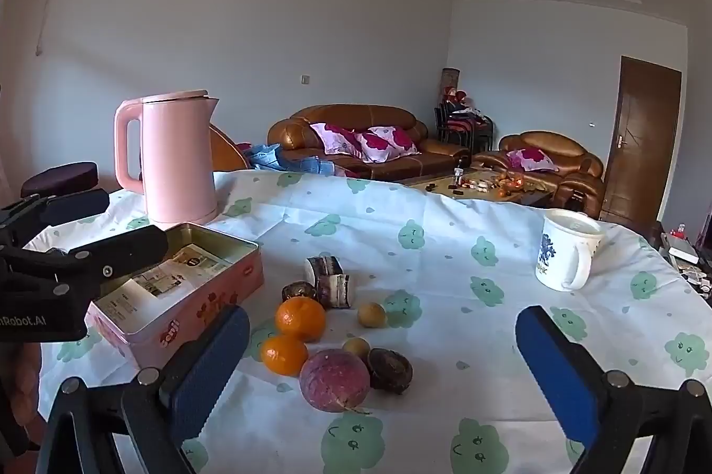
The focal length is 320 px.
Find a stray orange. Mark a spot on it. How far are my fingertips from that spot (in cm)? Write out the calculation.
Where the fingertips would meet: at (384, 303), depth ≈ 12.9 cm
Stray orange: at (299, 318), depth ≈ 27.7 cm
Ahead = object depth − fingertip depth = 27.7 − 12.9 = 14.8 cm
Right of the fingertips ≈ -7.5 cm
Down from the fingertips ≈ 5.8 cm
Total distance = √(ahead² + right² + down²) = √(14.8² + (-7.5)² + 5.8²) = 17.6 cm
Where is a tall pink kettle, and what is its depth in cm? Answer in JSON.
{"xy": [177, 185], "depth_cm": 45.6}
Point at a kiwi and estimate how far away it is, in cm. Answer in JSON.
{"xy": [370, 313], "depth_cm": 31.3}
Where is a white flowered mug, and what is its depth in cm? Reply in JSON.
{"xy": [572, 238], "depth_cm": 37.1}
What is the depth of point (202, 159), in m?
0.484
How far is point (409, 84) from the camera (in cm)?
403.0
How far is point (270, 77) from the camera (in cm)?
263.1
